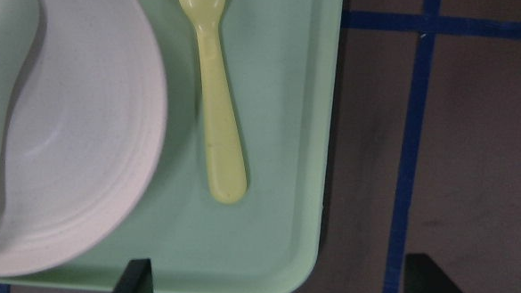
fingers to the spoon how far
Answer in m.
Something like 0.185 meters.
fingers to the plate at (85, 137) how far
Answer in m.
Something like 0.139 meters.
